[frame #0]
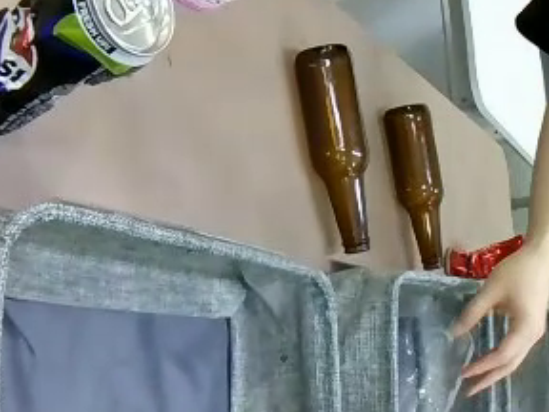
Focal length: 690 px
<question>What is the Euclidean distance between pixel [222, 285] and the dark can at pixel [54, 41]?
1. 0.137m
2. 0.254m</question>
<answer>2</answer>
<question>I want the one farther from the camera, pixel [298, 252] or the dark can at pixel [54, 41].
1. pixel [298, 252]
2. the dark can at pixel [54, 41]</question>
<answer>1</answer>
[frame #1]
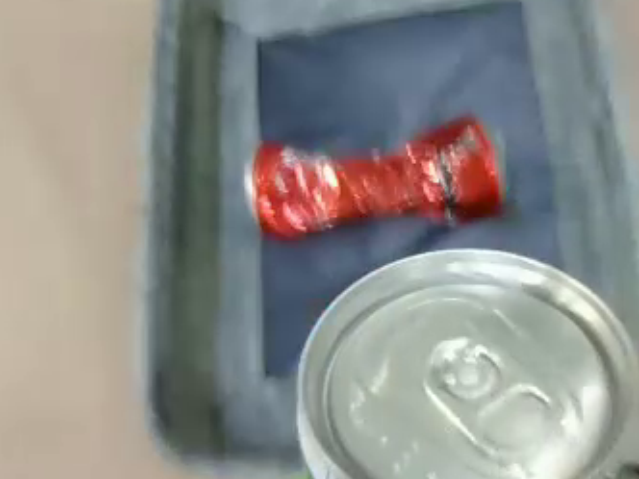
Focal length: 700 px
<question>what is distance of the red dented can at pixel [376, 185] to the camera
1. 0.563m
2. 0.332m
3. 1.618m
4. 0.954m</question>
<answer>2</answer>
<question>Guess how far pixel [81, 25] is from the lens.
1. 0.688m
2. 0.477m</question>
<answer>2</answer>
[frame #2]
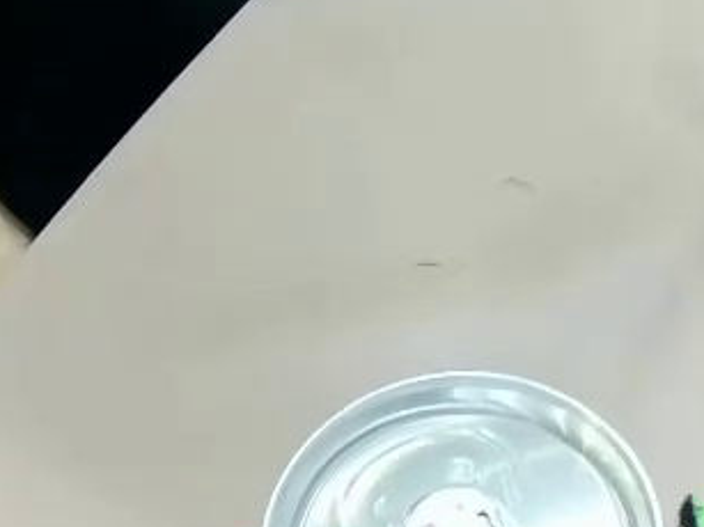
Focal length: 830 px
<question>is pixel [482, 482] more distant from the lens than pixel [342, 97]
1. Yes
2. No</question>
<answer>2</answer>
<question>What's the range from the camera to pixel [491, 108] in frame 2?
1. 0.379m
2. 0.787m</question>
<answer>1</answer>
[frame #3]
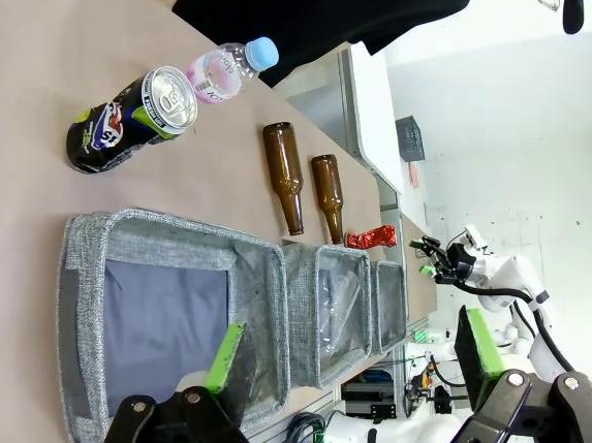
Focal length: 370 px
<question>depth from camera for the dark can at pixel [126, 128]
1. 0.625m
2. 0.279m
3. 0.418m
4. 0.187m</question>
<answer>2</answer>
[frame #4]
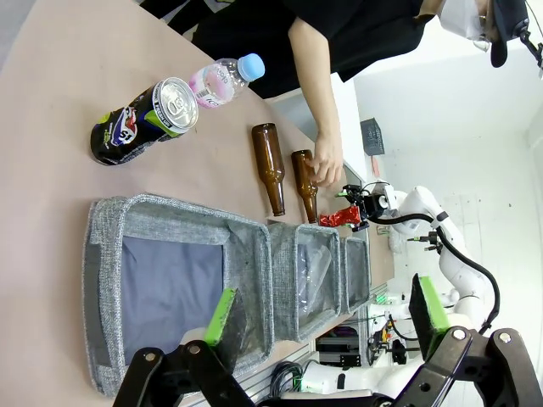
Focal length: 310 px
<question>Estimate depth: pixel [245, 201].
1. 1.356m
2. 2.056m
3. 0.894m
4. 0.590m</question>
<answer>4</answer>
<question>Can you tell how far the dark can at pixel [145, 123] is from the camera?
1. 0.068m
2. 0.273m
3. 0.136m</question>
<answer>2</answer>
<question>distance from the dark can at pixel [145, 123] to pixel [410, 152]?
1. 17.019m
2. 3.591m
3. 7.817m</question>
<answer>2</answer>
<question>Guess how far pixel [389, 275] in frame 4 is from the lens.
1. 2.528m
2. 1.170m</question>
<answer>1</answer>
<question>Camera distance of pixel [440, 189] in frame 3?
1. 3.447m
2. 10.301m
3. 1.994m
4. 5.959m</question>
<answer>1</answer>
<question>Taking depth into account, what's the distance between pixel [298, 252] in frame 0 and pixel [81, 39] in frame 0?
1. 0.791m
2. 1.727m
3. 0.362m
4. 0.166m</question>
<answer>3</answer>
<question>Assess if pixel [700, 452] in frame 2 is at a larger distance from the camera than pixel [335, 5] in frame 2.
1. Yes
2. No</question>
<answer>2</answer>
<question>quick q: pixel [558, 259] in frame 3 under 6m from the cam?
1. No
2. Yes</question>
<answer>2</answer>
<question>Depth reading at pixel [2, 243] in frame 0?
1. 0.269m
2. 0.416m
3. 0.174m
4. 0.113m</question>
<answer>1</answer>
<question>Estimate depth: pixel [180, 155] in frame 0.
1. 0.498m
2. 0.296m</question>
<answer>1</answer>
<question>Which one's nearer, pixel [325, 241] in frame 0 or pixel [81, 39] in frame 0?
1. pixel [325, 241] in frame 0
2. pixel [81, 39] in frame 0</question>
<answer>2</answer>
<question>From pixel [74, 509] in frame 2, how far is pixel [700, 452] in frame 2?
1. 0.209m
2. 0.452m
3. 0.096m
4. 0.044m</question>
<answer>1</answer>
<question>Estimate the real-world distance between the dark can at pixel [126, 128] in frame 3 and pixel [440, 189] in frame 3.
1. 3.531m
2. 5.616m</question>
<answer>1</answer>
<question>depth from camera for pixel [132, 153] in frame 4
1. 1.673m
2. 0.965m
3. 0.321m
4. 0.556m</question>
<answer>3</answer>
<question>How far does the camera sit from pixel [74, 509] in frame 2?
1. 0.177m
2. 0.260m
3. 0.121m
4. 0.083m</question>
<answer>2</answer>
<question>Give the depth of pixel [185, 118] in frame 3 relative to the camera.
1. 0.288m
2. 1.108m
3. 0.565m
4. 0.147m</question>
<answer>1</answer>
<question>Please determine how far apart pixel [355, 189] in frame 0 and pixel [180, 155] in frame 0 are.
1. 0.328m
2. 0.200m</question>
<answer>2</answer>
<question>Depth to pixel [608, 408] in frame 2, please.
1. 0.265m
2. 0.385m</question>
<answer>1</answer>
